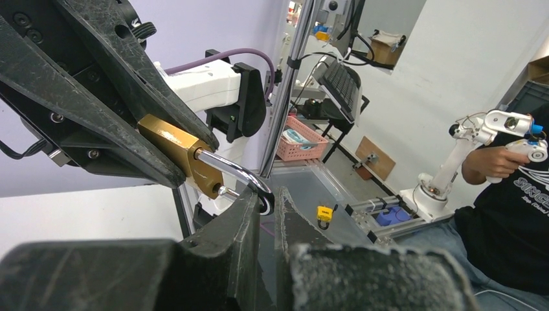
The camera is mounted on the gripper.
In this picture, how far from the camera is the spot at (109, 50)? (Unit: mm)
approximately 146 millimeters
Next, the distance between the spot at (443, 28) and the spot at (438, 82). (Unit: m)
approximately 0.402 meters
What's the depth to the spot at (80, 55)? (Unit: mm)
approximately 158 millimeters
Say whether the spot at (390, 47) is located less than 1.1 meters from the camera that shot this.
no
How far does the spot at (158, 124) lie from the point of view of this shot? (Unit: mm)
approximately 147 millimeters
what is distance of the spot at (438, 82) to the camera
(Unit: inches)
approximately 85.8 inches
